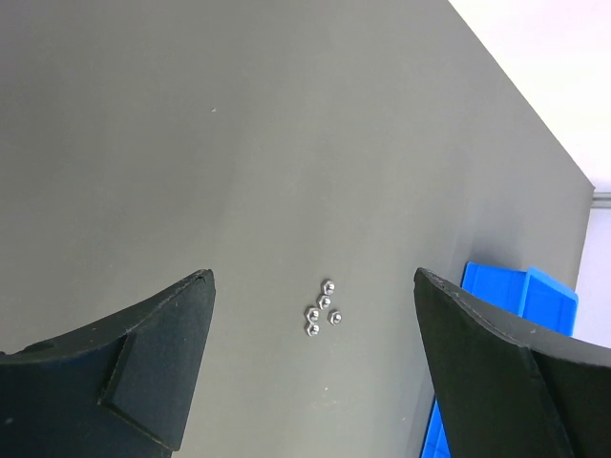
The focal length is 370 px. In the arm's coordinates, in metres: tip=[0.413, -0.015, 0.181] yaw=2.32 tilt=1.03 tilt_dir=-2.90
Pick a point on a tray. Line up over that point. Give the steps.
Tray: at (520, 294)
Where the gripper would land: (179, 252)
Offset right in the image ≈ 0.384 m
Offset up in the image ≈ -0.069 m
Image right, in the arm's axes = (cos(yaw), sin(yaw)) = (cos(2.32), sin(2.32)) = (-0.681, 0.732)
Image up, in the arm's axes = (-sin(yaw), cos(yaw)) = (-0.732, -0.681)
Move = offset right · image right + offset up · image up = 0.384 · (-0.681, 0.732) + (-0.069) · (-0.732, -0.681) = (-0.211, 0.328) m
New position = tip + move = (0.413, -0.015) + (-0.211, 0.328) = (0.202, 0.313) m
Length of the move = √((-0.211)² + 0.328²) = 0.390 m
Lined up to begin with (within 0.02 m)? 0.390 ≥ 0.02, so no
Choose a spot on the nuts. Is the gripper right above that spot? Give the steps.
Nuts: at (324, 301)
Where the gripper would land: (179, 252)
Offset right in the image ≈ 0.141 m
Offset up in the image ≈ -0.058 m
Image right, in the arm's axes = (cos(yaw), sin(yaw)) = (cos(2.32), sin(2.32)) = (-0.681, 0.732)
Image up, in the arm's axes = (-sin(yaw), cos(yaw)) = (-0.732, -0.681)
Move = offset right · image right + offset up · image up = 0.141 · (-0.681, 0.732) + (-0.058) · (-0.732, -0.681) = (-0.054, 0.143) m
New position = tip + move = (0.413, -0.015) + (-0.054, 0.143) = (0.359, 0.128) m
Length of the move = √((-0.054)² + 0.143²) = 0.153 m
Lined up (within 0.02 m)? 0.153 ≥ 0.02, so no
